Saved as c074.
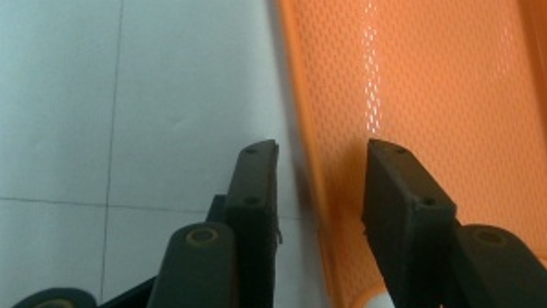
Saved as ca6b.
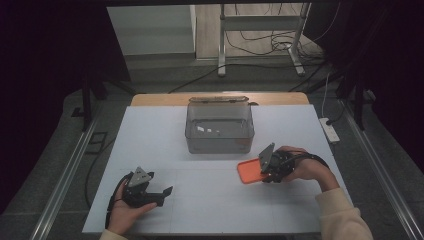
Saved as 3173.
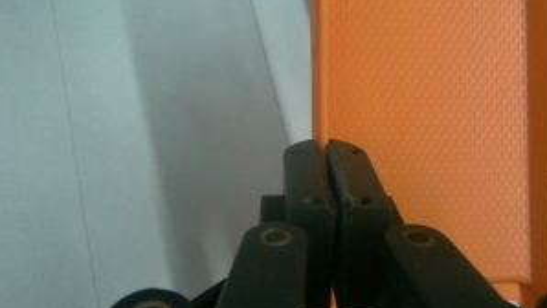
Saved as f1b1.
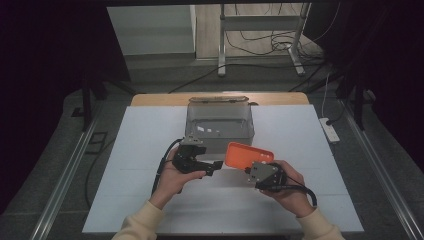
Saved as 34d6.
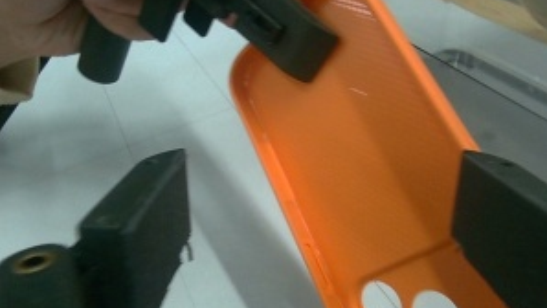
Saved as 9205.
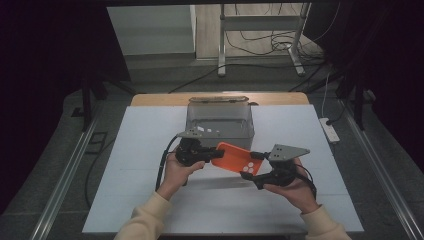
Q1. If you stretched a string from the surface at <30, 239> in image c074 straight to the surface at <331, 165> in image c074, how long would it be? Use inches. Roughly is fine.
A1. 3 inches.

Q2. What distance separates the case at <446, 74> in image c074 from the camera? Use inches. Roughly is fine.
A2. 5 inches.

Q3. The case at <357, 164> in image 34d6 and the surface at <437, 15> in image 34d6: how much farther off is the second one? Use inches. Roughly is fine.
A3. 9 inches.

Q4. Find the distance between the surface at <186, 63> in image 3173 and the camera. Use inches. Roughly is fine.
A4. 7 inches.

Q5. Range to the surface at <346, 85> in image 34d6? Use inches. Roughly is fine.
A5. 6 inches.

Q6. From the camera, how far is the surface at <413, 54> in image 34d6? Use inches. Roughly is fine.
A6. 5 inches.

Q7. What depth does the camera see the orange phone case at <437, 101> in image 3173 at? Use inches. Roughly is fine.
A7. 4 inches.

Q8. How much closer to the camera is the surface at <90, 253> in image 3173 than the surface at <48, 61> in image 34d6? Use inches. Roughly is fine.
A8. 11 inches.

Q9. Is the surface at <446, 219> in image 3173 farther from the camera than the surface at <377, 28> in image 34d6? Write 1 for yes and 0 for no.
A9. 0

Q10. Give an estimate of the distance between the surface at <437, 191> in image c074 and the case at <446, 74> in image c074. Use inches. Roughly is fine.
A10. 2 inches.

